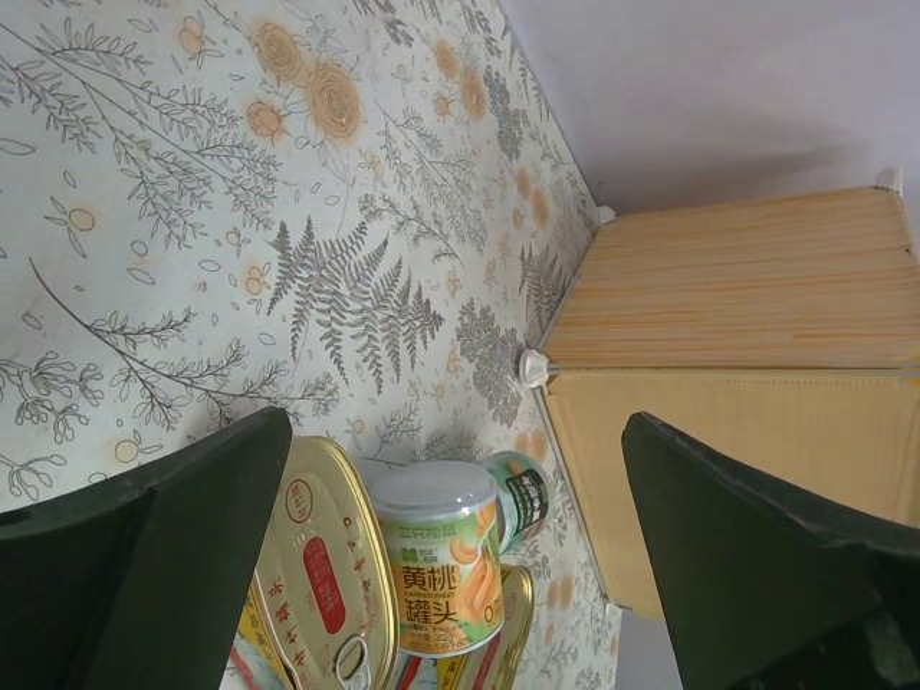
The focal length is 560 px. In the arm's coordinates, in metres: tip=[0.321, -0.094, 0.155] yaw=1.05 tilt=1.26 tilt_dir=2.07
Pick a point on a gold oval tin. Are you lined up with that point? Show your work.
Gold oval tin: pixel (324, 578)
Where the gripper would land if lowered straight down: (145, 410)
Gap right in the picture ≈ 0.064 m
Gap up in the picture ≈ -0.077 m
Picture right, in the arm's axes = (cos(yaw), sin(yaw)) = (cos(1.05), sin(1.05)) = (0.498, 0.867)
Picture up, in the arm's axes = (-sin(yaw), cos(yaw)) = (-0.867, 0.498)
Move = gap right × picture right + gap up × picture up = 0.064 × (0.498, 0.867) + (-0.077) × (-0.867, 0.498) = (0.099, 0.017) m
Goal = tip + move = (0.321, -0.094) + (0.099, 0.017) = (0.420, -0.077) m
Length of the move = √(0.099² + 0.017²) = 0.100 m
Lined up (within 0.02 m)? 0.100 ≥ 0.02, so no
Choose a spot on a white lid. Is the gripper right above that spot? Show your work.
White lid: pixel (439, 489)
Where the gripper would land if lowered straight down: (145, 410)
Gap right in the picture ≈ 0.136 m
Gap up in the picture ≈ -0.046 m
Picture right, in the arm's axes = (cos(yaw), sin(yaw)) = (cos(1.05), sin(1.05)) = (0.498, 0.867)
Picture up, in the arm's axes = (-sin(yaw), cos(yaw)) = (-0.867, 0.498)
Move = gap right × picture right + gap up × picture up = 0.136 × (0.498, 0.867) + (-0.046) × (-0.867, 0.498) = (0.108, 0.095) m
Goal = tip + move = (0.321, -0.094) + (0.108, 0.095) = (0.429, 0.001) m
Length of the move = √(0.108² + 0.095²) = 0.144 m
Lined up (within 0.02 m)? 0.144 ≥ 0.02, so no
